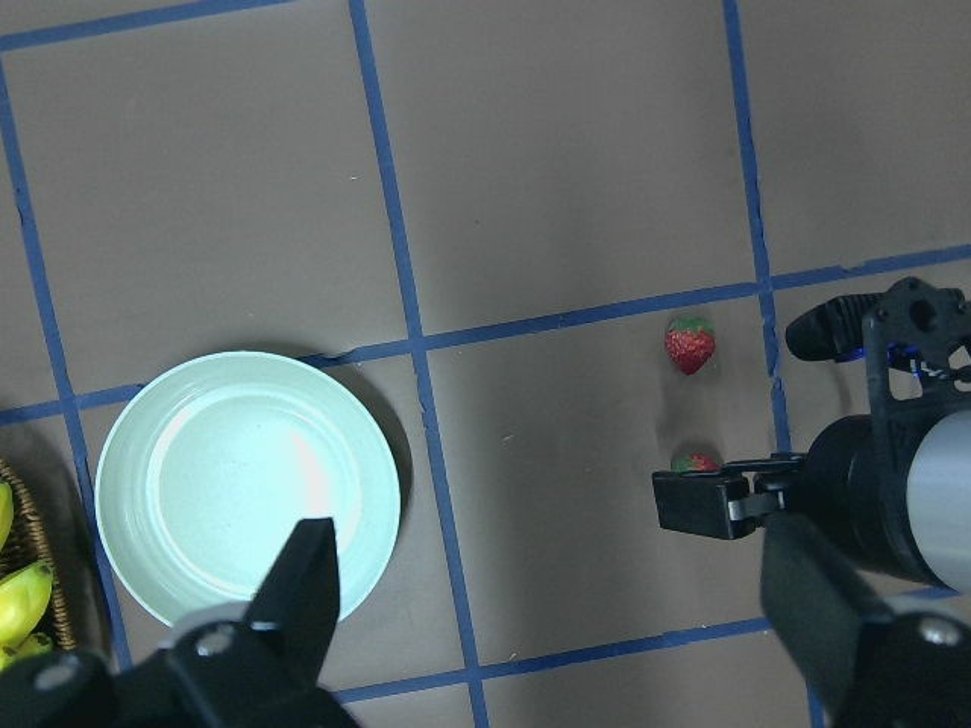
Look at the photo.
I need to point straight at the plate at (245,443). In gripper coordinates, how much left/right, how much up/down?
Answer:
Left by 18.2 centimeters and down by 7.6 centimeters.
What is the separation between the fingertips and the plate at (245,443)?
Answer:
Roughly 34.8 centimeters.
